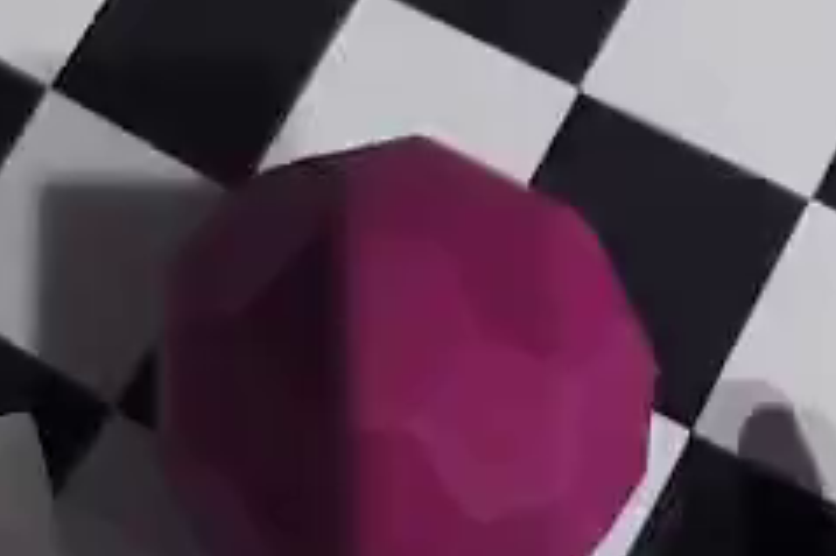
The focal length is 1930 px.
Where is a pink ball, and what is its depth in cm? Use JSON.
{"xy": [411, 368], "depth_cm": 11.3}
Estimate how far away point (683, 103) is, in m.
0.153
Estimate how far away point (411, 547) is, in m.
0.115
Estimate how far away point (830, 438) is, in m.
0.144
